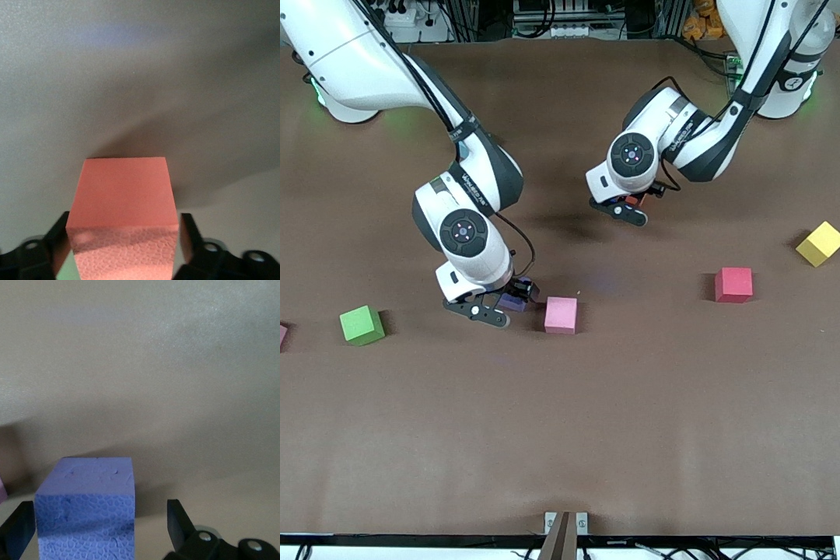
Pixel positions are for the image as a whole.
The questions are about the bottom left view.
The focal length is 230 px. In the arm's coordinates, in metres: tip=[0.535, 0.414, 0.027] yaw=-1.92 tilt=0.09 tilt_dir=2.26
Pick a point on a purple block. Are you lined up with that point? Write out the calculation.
Purple block: pixel (86, 510)
Going straight down, the gripper lands at: (101, 503)
Offset right in the picture ~ -0.005 m
Offset up in the picture ~ 0.015 m (measured in the arm's xy plane; from this camera angle, the point appears below the landing spot)
Picture right, in the arm's axes = (cos(yaw), sin(yaw)) = (cos(-1.92), sin(-1.92)) = (-0.342, -0.940)
Picture up, in the arm's axes = (-sin(yaw), cos(yaw)) = (0.940, -0.342)
Move = offset right * picture right + offset up * picture up = -0.005 * (-0.342, -0.940) + 0.015 * (0.940, -0.342) = (0.016, 0.000) m
New position = tip + move = (0.535, 0.414) + (0.016, 0.000) = (0.551, 0.414) m
Distance to move = sqrt(0.016**2 + 0.000**2) = 0.016 m
Lined up (within 0.02 m)? 0.016 < 0.02, so yes
